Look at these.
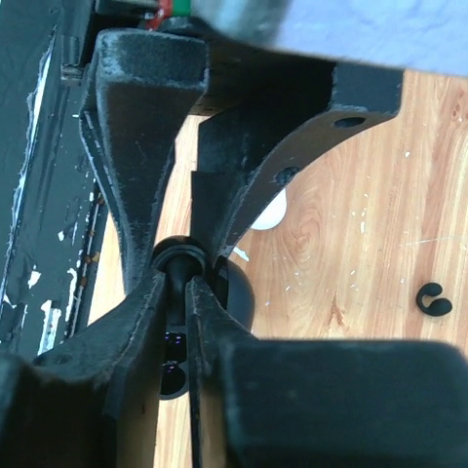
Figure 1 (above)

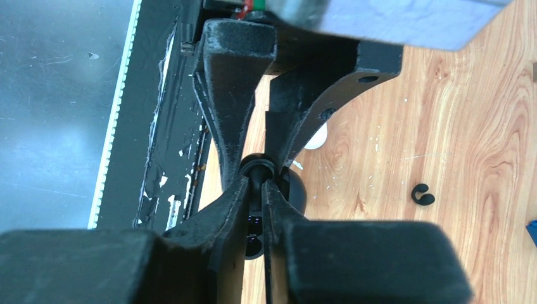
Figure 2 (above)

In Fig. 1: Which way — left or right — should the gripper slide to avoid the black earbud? left
